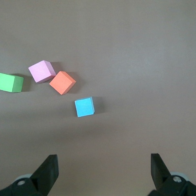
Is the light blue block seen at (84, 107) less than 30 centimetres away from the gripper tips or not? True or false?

False

